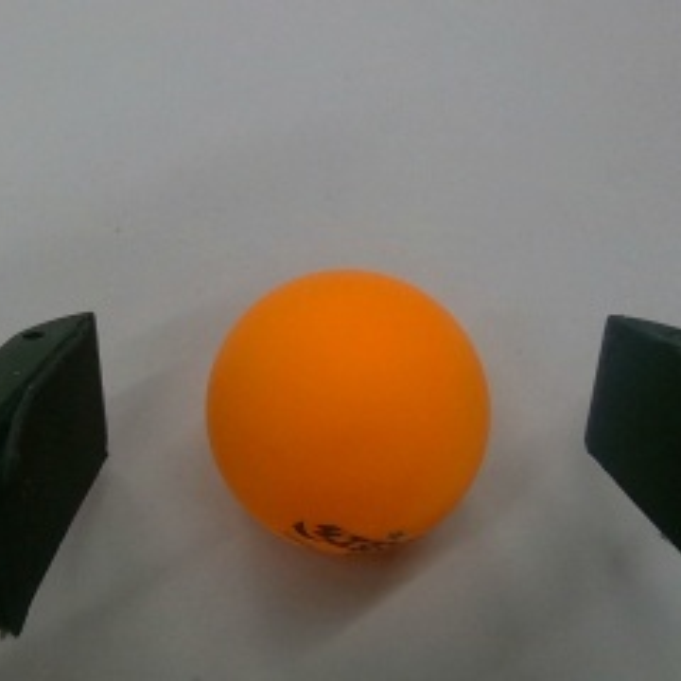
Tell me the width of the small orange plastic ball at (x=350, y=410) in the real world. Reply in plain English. Maybe 3.9 cm.
